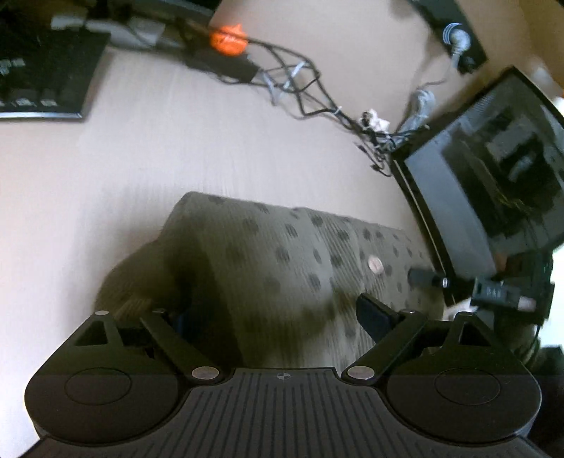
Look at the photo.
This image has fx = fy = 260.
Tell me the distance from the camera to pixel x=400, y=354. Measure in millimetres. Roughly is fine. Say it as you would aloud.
sixty-six millimetres
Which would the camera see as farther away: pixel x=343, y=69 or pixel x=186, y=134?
pixel x=343, y=69
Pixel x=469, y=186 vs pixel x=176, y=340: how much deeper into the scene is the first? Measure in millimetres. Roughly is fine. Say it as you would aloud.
three hundred forty-four millimetres
